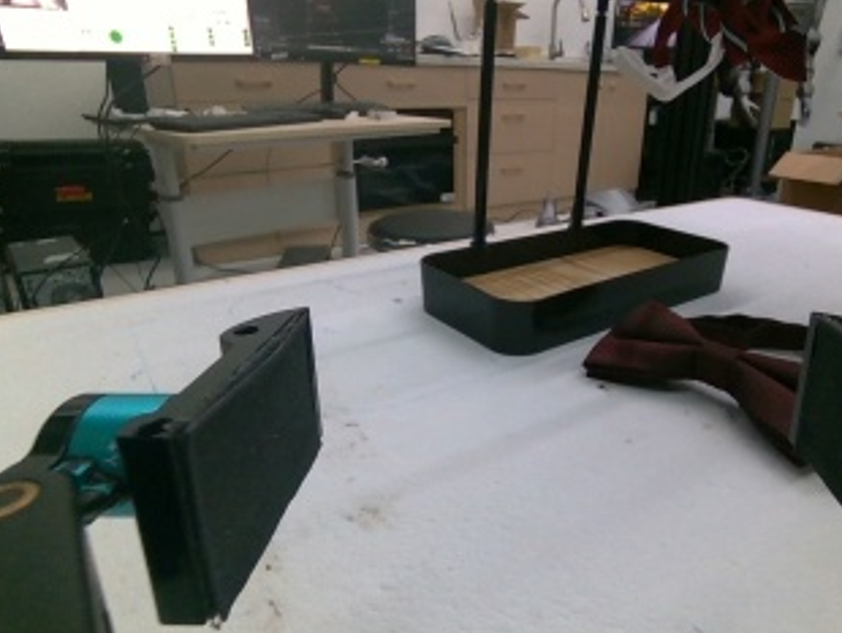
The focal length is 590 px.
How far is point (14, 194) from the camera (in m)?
2.184
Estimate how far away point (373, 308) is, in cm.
36.2
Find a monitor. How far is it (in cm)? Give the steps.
Location: (319, 23)
Opposite edges: (253, 25), (414, 25)
Size in the image = 414 - 253 = 161 px
Actual size ≈ 50.5 cm
Depth = focal length · actual size / size in the image = 590 · 50.5 / 161 = 185.1 cm
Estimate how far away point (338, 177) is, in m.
1.988
